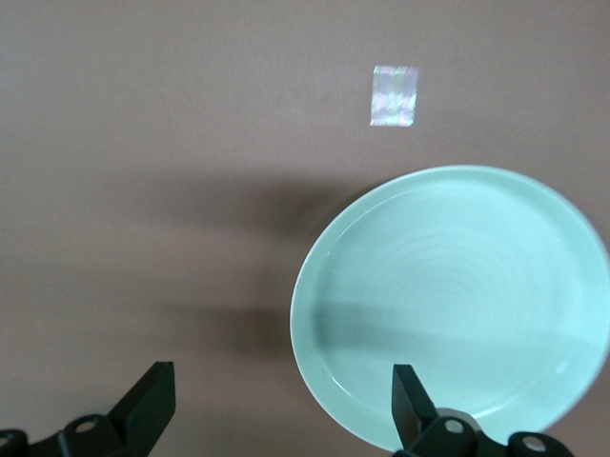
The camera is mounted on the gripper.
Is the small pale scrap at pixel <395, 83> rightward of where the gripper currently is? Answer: yes
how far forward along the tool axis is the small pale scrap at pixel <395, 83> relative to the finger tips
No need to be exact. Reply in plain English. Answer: The forward distance from the fingertips along the tool axis to the small pale scrap at pixel <395, 83> is 5 centimeters.
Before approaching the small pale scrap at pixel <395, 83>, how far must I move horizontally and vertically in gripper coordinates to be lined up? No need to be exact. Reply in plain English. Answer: The alignment correction needed for the small pale scrap at pixel <395, 83> in the gripper's own frame is 6 centimeters right and 14 centimeters up.
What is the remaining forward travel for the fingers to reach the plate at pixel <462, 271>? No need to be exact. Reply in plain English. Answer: Moving straight along its axis, the tool tip reaches the level of the plate at pixel <462, 271> after 6 centimeters.
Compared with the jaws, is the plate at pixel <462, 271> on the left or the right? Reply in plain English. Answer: Compared with the jaws, the plate at pixel <462, 271> is off to the right.
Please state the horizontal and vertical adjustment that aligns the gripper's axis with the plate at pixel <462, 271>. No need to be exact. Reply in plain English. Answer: The sideways and vertical offset from the gripper's axis to the plate at pixel <462, 271> is 10 centimeters right and 3 centimeters up.
